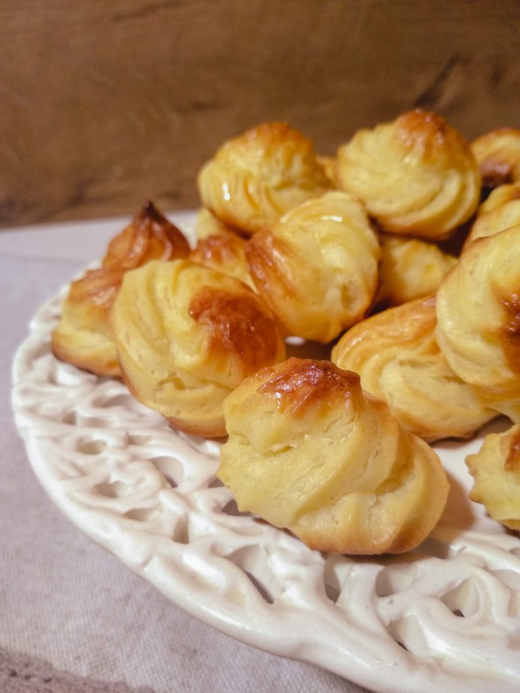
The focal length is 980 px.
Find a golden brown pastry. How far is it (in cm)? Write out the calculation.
Location: (329, 462)
Endpoints: (227, 398), (433, 524)
Size in the image = sqrt((433 - 227)^2 + (524 - 398)^2) = 241 px
Actual size ≈ 5.2 cm
Depth = focal length * actual size / size in the image = 980 * 5.2 / 241 = 21.1 cm
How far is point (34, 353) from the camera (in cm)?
27.8
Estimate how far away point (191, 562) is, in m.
0.20
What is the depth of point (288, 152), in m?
0.28
